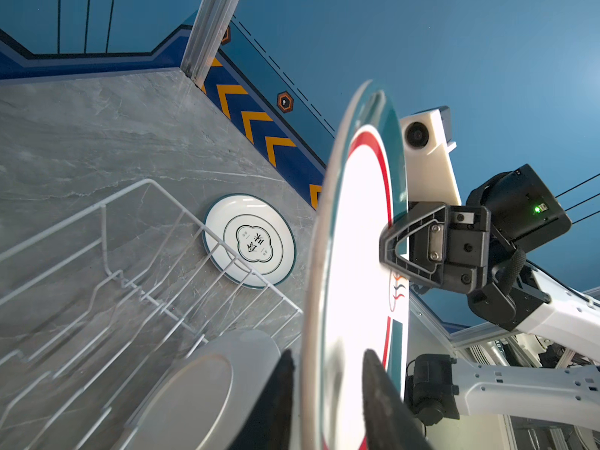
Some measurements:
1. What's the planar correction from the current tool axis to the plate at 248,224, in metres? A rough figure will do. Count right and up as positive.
[-0.14, -0.13]
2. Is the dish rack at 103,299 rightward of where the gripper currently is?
nope
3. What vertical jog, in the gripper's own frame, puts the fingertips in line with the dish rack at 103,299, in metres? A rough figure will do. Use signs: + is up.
-0.12
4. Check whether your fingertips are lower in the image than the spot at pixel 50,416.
nope
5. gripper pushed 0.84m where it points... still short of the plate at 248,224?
nope
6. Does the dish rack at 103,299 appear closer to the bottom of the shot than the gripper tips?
nope
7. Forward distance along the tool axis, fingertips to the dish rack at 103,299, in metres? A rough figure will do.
0.17
